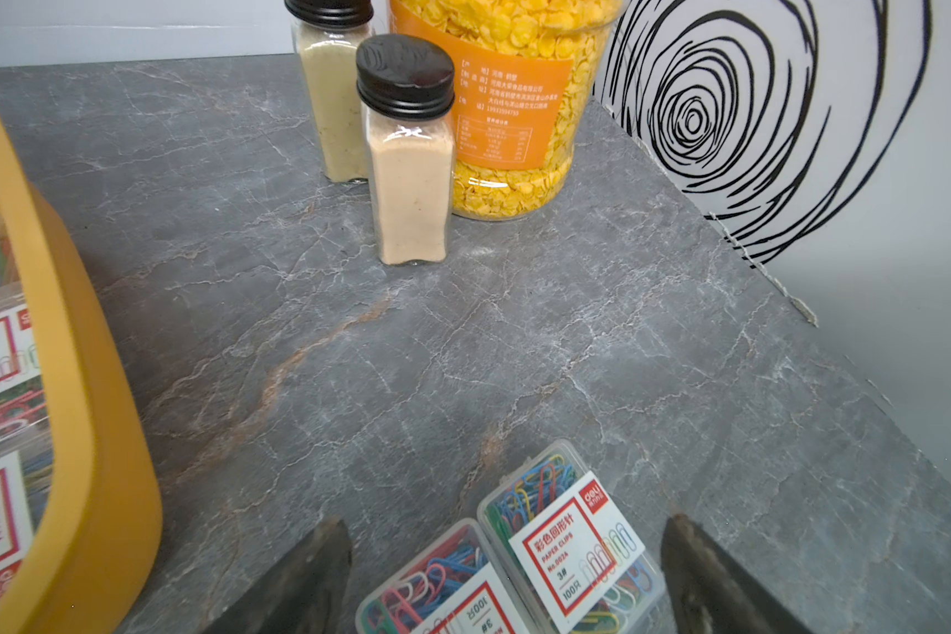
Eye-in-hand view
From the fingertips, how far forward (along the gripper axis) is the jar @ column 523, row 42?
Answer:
Estimated 6 in.
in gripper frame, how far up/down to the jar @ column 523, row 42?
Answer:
You'd move 5 in up.
